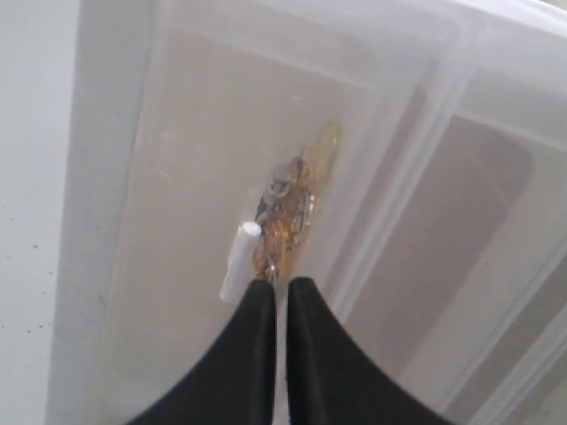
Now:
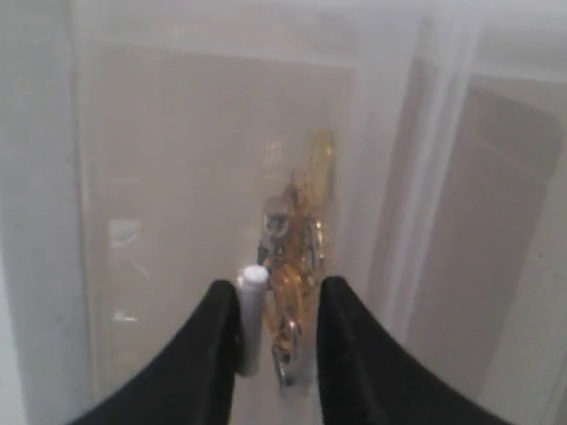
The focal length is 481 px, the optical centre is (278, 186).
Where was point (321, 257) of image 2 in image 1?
[308, 224]
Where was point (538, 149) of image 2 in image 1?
[503, 178]
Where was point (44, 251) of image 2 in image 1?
[98, 175]
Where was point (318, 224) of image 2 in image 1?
[312, 197]
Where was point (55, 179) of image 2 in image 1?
[118, 124]
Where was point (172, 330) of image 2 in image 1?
[181, 256]
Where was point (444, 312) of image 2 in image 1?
[398, 290]
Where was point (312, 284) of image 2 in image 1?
[296, 243]
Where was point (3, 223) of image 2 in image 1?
[72, 148]
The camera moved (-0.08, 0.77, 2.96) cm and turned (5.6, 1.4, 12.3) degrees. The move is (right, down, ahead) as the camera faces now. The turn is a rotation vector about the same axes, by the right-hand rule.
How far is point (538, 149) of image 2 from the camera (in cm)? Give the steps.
Same point in image 1: (503, 178)
Lens distortion: small
Without the rotation = (503, 178) rotated by (-5.6, -1.4, -12.3) degrees = (487, 179)
Parallax in x = 487 - 538 = -51 px
Pixels from centre = 487 - 278 = 209 px
Depth = (focal length * move right - pixels from centre * move ahead) / parallax = (481 * (-0.08) - 209 * 2.96) / (-51) = (-38.48 - 618.64) / (-51) = -657.12 / (-51) = 12.9 cm
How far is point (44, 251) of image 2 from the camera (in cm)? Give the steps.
Same point in image 1: (98, 175)
Lens distortion: small
Without the rotation = (98, 175) rotated by (-5.6, -1.4, -12.3) degrees = (90, 262)
Parallax in x = 90 - 44 = 46 px
Pixels from centre = 90 - 278 = -188 px
Depth = (focal length * move right - pixels from centre * move ahead) / parallax = (481 * (-0.08) - (-188) * 2.96) / 46 = (-38.48 - (-556.48)) / 46 = 518 / 46 = 11.3 cm
